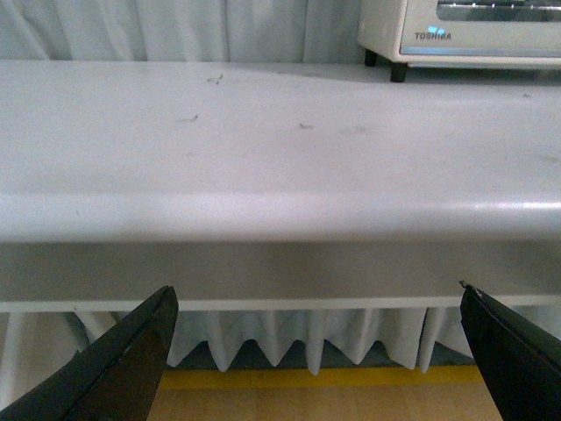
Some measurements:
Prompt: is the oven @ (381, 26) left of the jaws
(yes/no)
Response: no

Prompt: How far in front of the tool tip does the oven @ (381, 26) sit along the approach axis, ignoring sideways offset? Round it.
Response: around 0.43 meters

